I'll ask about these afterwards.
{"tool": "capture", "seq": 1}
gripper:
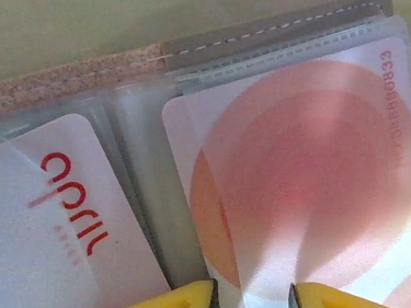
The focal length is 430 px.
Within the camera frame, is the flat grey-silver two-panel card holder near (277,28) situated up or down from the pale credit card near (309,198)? up
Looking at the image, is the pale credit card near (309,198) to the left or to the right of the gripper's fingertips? right
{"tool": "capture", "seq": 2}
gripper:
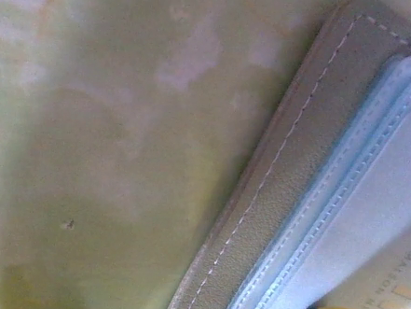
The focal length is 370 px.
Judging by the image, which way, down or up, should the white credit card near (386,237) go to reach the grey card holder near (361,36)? up
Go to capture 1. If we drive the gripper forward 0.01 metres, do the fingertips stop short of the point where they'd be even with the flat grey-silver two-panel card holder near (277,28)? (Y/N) Y
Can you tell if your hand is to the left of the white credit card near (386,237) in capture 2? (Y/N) Y
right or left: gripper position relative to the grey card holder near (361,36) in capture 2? left
